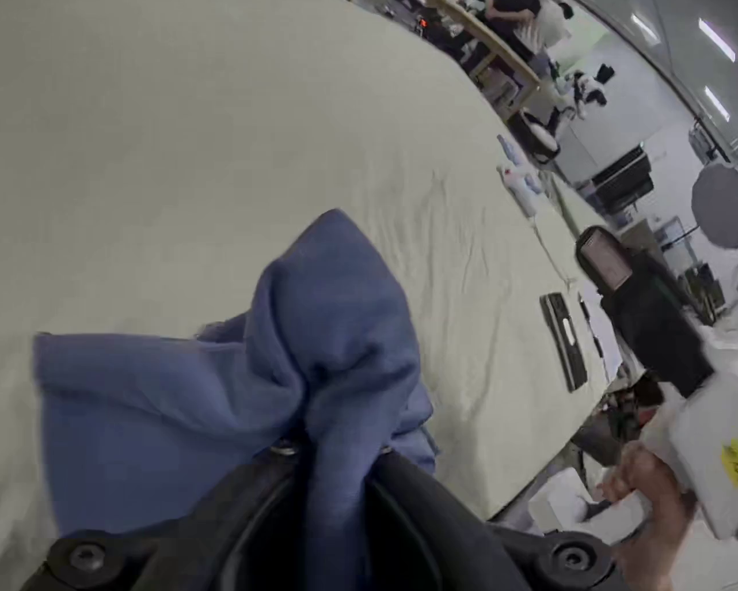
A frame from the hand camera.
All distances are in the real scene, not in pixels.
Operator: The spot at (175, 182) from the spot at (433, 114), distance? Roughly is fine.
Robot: About 52 cm, straight-line.
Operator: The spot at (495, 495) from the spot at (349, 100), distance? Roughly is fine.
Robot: About 52 cm, straight-line.
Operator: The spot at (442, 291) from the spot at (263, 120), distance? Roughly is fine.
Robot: About 26 cm, straight-line.
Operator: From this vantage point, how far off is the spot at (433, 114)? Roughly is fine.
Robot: Around 56 cm.
